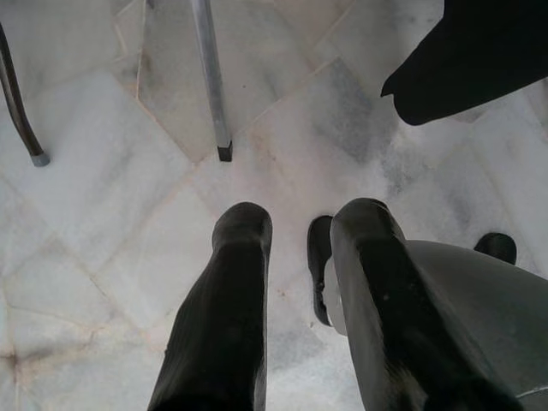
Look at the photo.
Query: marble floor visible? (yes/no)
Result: yes
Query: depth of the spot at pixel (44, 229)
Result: From the lens, the spot at pixel (44, 229) is about 24.1 inches away.
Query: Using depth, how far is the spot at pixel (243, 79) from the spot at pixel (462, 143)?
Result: In the real scene, the spot at pixel (243, 79) and the spot at pixel (462, 143) are separated by 15.9 inches, point to point.
